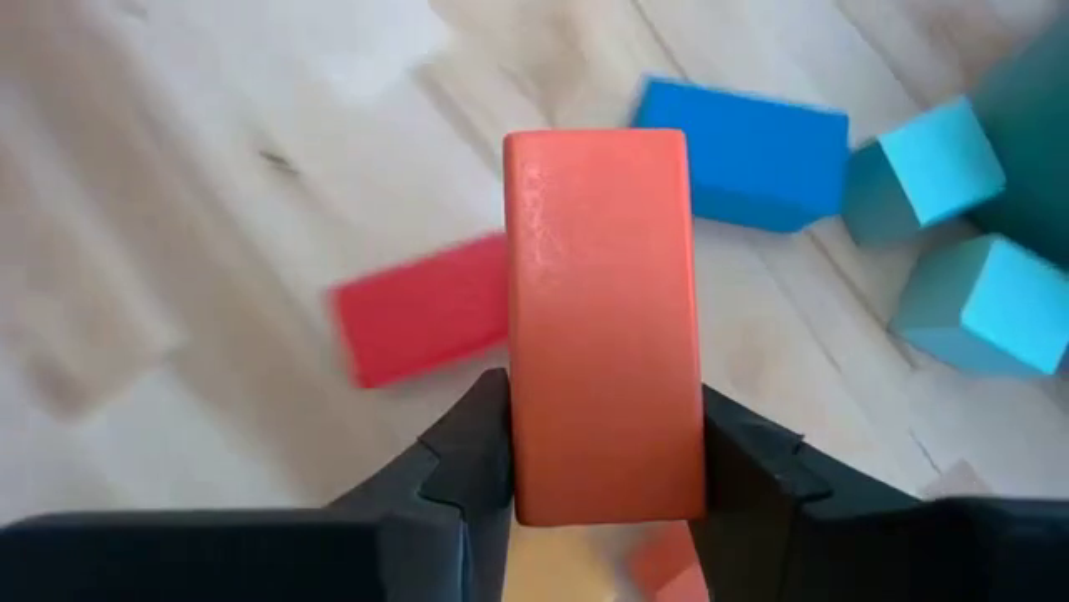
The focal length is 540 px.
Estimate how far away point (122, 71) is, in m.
0.184
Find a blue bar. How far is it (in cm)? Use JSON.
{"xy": [760, 159], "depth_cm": 15.3}
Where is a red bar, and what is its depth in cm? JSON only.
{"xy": [410, 326], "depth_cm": 15.1}
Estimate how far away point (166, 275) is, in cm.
17.7
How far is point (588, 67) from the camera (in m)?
0.187
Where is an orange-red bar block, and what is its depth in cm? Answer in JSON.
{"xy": [603, 318], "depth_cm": 8.5}
